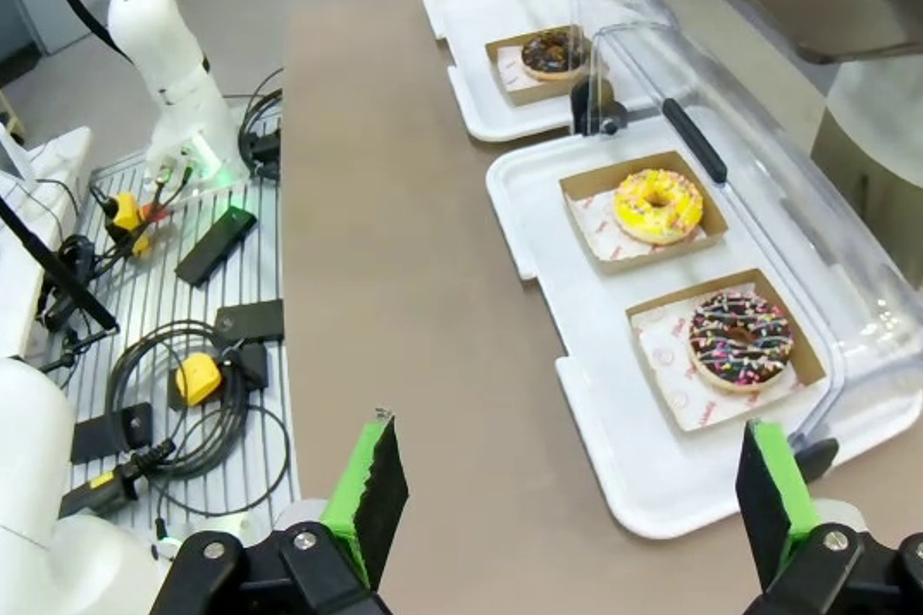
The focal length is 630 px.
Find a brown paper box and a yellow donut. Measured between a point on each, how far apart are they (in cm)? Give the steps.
Brown paper box: at (603, 180), depth ≈ 68.6 cm
Yellow donut: at (656, 202), depth ≈ 65.5 cm
Difference in the image plane ≈ 6.1 cm
Depth difference = 68.6 - 65.5 = 3.1 cm
Total distance = √(difference in the image plane² + depth difference²) = √(6.1² + 3.1²) = 6.8 cm
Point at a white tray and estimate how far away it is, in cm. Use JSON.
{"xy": [669, 481], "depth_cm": 48.3}
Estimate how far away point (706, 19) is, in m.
2.571
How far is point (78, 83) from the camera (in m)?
2.817
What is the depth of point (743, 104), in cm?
52.1
